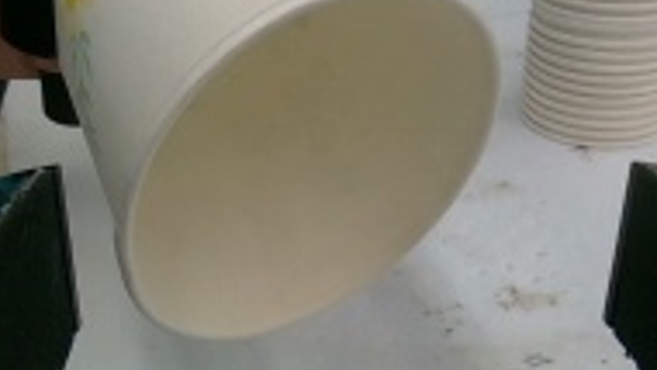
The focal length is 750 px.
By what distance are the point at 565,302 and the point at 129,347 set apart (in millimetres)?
154

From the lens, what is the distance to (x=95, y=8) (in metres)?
0.12

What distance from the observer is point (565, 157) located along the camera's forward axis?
35.4 centimetres

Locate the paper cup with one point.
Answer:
(278,81)

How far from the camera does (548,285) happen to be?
0.909ft

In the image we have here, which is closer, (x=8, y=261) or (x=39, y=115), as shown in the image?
(x=8, y=261)

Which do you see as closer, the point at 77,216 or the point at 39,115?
the point at 77,216

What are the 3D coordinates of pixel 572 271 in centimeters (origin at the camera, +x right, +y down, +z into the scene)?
(9.0, 3.3, 28.3)

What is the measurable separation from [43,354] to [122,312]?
18.6cm

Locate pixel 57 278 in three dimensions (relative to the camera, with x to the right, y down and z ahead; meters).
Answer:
(-0.037, 0.013, 0.099)

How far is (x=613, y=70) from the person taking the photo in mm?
344

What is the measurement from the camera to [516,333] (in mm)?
255

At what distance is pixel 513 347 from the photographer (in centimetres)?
25.0

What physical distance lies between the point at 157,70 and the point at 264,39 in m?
0.01

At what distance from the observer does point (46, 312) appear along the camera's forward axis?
9.4cm

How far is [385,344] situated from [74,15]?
164 millimetres

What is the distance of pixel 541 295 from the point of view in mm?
272
